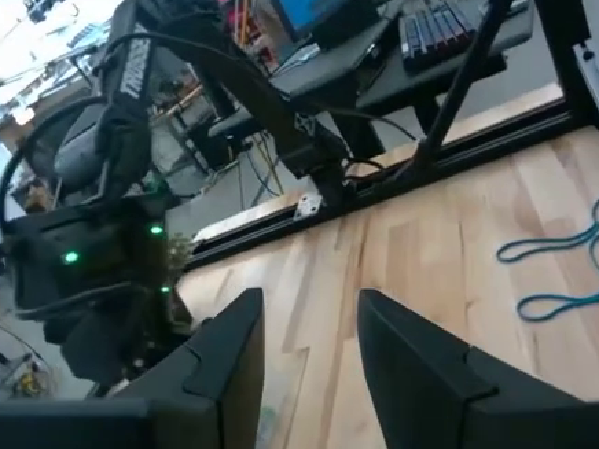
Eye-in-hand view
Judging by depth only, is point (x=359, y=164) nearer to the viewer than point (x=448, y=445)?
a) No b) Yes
a)
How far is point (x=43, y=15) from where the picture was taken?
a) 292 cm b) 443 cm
b)
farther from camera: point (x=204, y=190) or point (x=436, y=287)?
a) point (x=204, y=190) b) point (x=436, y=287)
a)
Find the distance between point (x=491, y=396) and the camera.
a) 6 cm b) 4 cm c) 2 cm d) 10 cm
a)
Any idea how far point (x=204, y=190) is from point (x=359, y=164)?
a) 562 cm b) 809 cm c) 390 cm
c)
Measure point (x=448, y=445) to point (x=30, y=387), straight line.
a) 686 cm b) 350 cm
b)
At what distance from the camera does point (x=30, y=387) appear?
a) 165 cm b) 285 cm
b)
